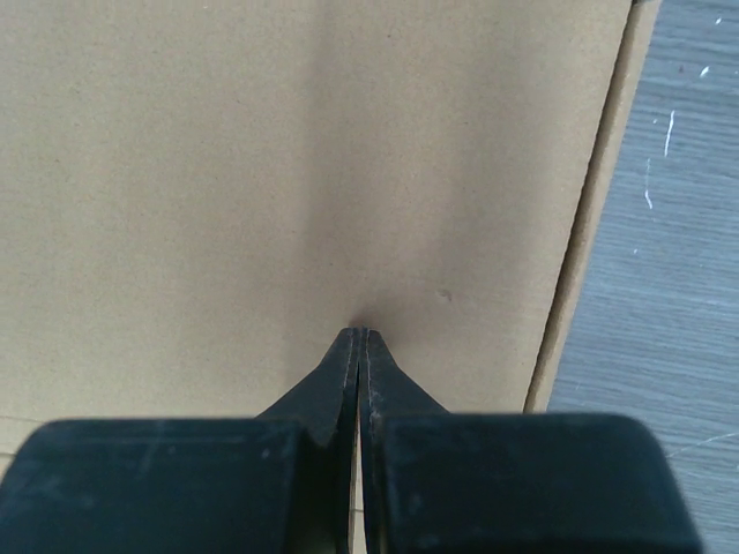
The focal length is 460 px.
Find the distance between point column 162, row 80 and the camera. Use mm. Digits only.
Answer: 167
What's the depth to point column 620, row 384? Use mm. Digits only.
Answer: 210
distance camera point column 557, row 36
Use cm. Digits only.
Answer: 15.9
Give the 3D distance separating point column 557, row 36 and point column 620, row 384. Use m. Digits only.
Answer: 0.153
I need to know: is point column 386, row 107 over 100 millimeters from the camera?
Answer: Yes
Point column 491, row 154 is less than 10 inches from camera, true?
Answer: Yes
